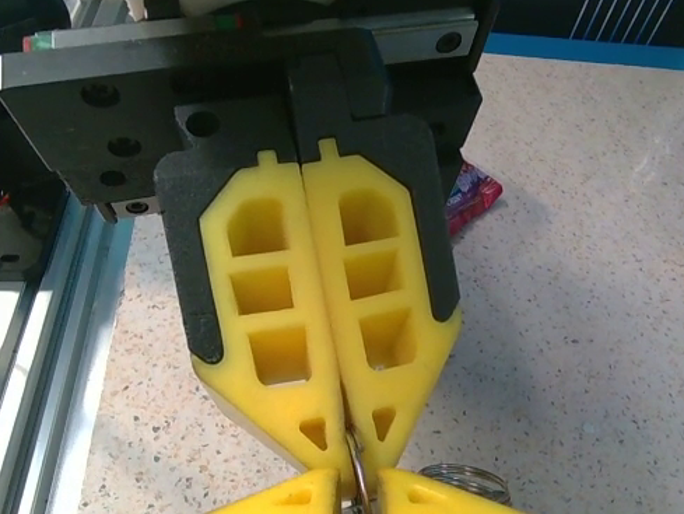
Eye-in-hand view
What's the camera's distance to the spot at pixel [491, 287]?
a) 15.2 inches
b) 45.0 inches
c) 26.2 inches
a)
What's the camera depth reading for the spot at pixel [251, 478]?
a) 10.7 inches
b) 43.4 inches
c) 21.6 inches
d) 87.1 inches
a)
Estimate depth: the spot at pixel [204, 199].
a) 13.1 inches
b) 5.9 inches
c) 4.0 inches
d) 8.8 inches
c)
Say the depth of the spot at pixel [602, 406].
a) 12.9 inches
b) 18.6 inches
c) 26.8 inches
a)
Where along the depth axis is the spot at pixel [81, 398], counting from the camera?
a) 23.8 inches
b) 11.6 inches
b)
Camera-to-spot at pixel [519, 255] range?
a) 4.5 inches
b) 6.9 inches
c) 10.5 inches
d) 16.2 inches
d)
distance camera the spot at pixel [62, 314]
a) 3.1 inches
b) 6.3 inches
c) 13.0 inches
c)
